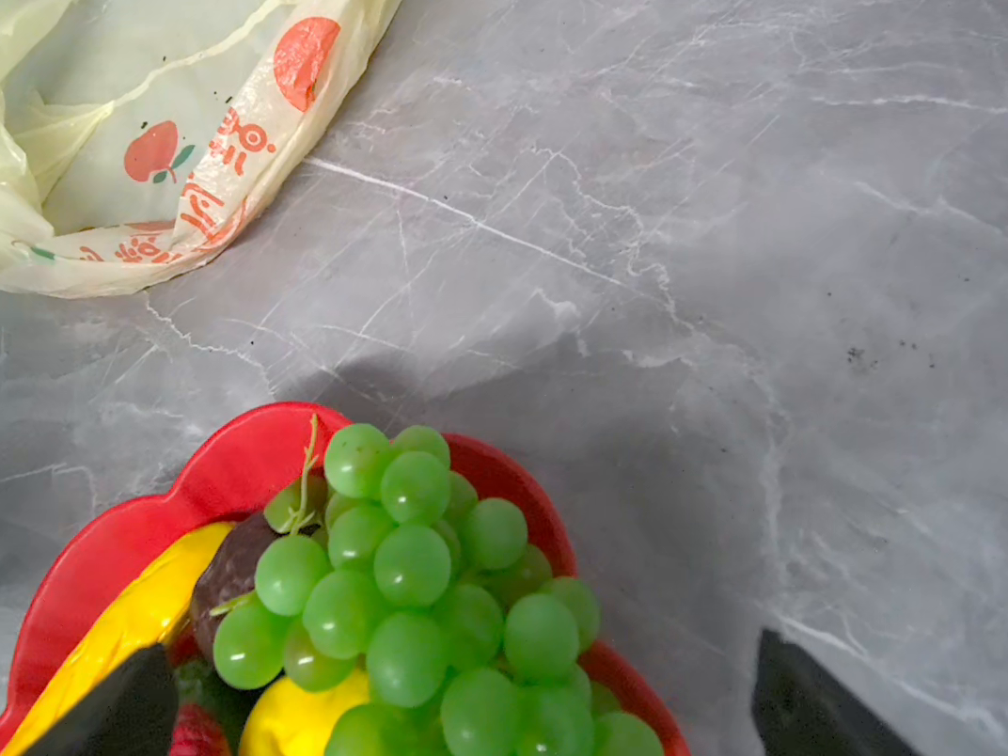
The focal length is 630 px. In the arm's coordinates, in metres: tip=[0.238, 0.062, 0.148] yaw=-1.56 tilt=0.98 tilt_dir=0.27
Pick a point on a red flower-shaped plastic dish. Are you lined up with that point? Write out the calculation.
Red flower-shaped plastic dish: pixel (253, 454)
Spot straight below the gripper: (537, 678)
Gap right in the image ≈ -0.117 m
Gap up in the image ≈ 0.069 m
Image right, in the arm's axes = (cos(yaw), sin(yaw)) = (cos(-1.56), sin(-1.56)) = (0.011, -1.000)
Image up, in the arm's axes = (-sin(yaw), cos(yaw)) = (1.000, 0.011)
Move = gap right × image right + gap up × image up = -0.117 × (0.011, -1.000) + 0.069 × (1.000, 0.011) = (0.068, 0.118) m
New position = tip + move = (0.238, 0.062) + (0.068, 0.118) = (0.306, 0.180) m
Distance to move = √(0.068² + 0.118²) = 0.136 m
Lined up (within 0.02 m)? 0.136 ≥ 0.02, so no
